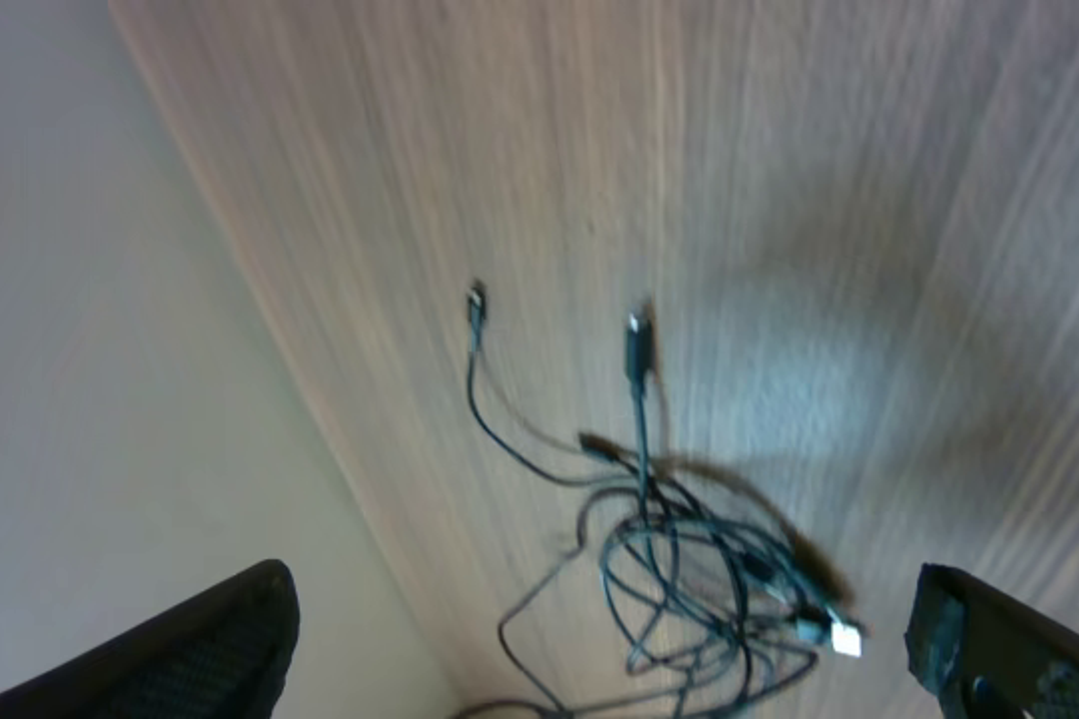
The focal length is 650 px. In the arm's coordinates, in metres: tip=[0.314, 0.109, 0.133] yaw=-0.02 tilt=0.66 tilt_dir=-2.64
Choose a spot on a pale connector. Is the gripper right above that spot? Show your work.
Pale connector: at (844, 640)
Where the gripper would land: (899, 199)
Gap right in the image: about 0.041 m, after correcting for the viewing angle (in raw pixels, the point is left of the landing spot)
Gap up in the image: about -0.224 m
Image right, in the arm's axes = (cos(yaw), sin(yaw)) = (cos(-0.02), sin(-0.02)) = (1.000, -0.020)
Image up, in the arm's axes = (-sin(yaw), cos(yaw)) = (0.020, 1.000)
Move = gap right * image right + gap up * image up = 0.041 * (1.000, -0.020) + (-0.224) * (0.020, 1.000) = (0.037, -0.225) m
Goal = tip + move = (0.314, 0.109) + (0.037, -0.225) = (0.351, -0.116) m
Length of the move = sqrt(0.037^2 + (-0.225)^2) = 0.228 m
Lined up (within 0.02 m)? 0.228 >= 0.02, so no
